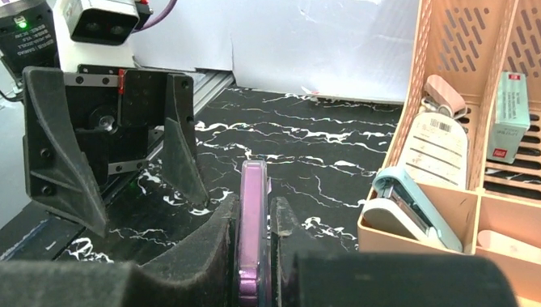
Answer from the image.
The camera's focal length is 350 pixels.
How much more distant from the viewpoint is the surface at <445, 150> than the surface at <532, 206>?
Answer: 6.1 inches
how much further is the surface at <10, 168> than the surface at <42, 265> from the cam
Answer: 22.5 inches
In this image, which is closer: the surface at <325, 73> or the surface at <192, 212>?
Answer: the surface at <192, 212>
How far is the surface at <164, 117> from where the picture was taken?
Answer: 12.8 inches
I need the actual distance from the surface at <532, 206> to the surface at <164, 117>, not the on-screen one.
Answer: 12.3 inches
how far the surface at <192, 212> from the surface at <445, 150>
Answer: 12.5 inches
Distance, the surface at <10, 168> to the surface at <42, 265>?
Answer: 28.1 inches
